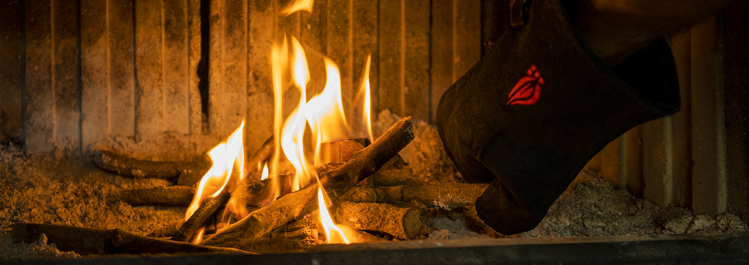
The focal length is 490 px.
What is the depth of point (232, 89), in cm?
84.8
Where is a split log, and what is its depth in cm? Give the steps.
Pixel: (105, 241)
Endpoints: (8, 232), (251, 252)
Apparent size = √((251 - 8)² + (252 - 232)²) = 244 px
Physical size ≈ 24.4 cm
Distance from the camera = focal length · physical size / apparent size = 490 · 24.4 / 244 = 49.0 cm
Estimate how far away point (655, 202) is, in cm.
61.2
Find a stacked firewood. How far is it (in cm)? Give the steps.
Pixel: (284, 214)
Endpoints: (10, 234), (482, 185)
Apparent size = √((482 - 10)² + (234 - 185)²) = 475 px
Physical size ≈ 57.2 cm
Distance from the camera = focal length · physical size / apparent size = 490 · 57.2 / 475 = 59.0 cm
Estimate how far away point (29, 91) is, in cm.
82.4
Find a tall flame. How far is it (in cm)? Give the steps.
Pixel: (219, 173)
Endpoints: (192, 240), (243, 122)
Apparent size = √((243 - 192)² + (240 - 122)²) = 129 px
Physical size ≈ 18.4 cm
Distance from the camera = focal length · physical size / apparent size = 490 · 18.4 / 129 = 69.9 cm
